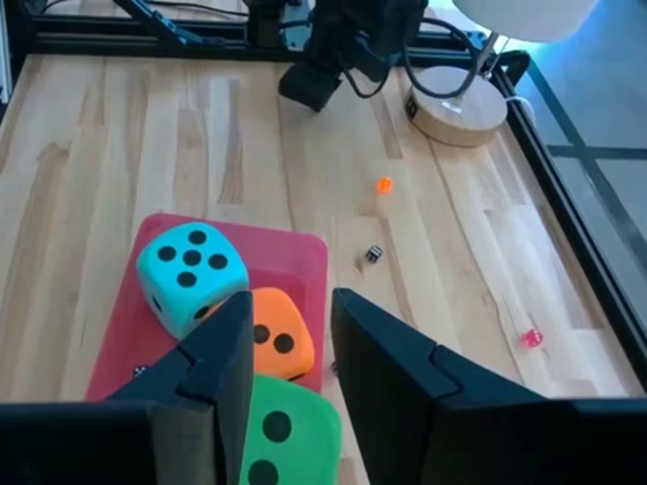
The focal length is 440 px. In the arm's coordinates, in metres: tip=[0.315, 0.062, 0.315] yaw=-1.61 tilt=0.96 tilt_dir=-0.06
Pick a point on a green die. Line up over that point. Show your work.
Green die: at (283, 431)
Where the gripper would land: (270, 439)
Offset right in the image ≈ 0.008 m
Offset up in the image ≈ 0.004 m
Image right, in the arm's axes = (cos(yaw), sin(yaw)) = (cos(-1.61), sin(-1.61)) = (-0.039, -0.999)
Image up, in the arm's axes = (-sin(yaw), cos(yaw)) = (0.999, -0.039)
Move = offset right × image right + offset up × image up = 0.008 × (-0.039, -0.999) + 0.004 × (0.999, -0.039) = (0.004, -0.008) m
New position = tip + move = (0.315, 0.062) + (0.004, -0.008) = (0.319, 0.054) m
Distance to move = √(0.004² + (-0.008)²) = 0.009 m
Lined up before moving (within 0.02 m)? 0.009 < 0.02, so yes
